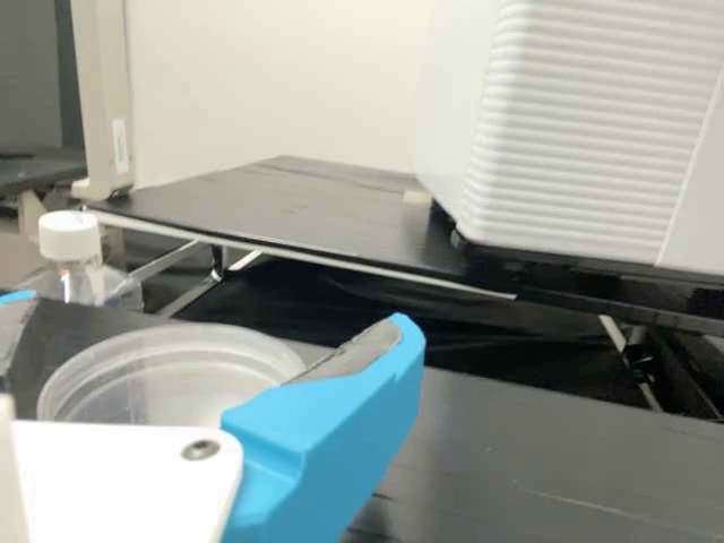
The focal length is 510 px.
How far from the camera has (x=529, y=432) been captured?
21.9 centimetres

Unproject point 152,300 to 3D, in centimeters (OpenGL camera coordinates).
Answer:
(-28.1, -4.0, -68.7)

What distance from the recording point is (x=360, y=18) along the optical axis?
1006mm

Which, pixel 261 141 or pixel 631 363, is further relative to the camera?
pixel 261 141

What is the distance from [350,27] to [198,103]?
1.238ft

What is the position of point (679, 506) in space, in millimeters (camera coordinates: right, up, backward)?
(116, -86, -185)

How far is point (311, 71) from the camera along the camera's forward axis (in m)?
1.053

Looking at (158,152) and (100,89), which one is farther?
(158,152)

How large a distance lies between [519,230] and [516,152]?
51 mm

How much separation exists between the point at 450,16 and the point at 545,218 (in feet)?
0.901

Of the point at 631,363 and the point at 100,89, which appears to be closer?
the point at 100,89

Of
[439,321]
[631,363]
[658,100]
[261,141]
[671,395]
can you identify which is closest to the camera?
[658,100]

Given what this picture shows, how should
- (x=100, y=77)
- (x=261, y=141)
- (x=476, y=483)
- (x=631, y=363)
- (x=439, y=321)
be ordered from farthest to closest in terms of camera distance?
1. (x=261, y=141)
2. (x=439, y=321)
3. (x=631, y=363)
4. (x=100, y=77)
5. (x=476, y=483)

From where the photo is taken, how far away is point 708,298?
0.419m

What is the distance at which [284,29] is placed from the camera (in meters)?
1.043

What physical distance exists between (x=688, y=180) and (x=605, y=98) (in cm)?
7.6

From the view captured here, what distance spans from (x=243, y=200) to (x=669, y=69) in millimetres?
419

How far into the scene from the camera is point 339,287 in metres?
0.795

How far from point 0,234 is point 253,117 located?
0.727 metres

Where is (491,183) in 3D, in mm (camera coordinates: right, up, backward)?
(85, 57, -336)

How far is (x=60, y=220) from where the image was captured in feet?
1.251

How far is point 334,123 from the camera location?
1074 mm

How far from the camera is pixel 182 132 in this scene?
1170mm
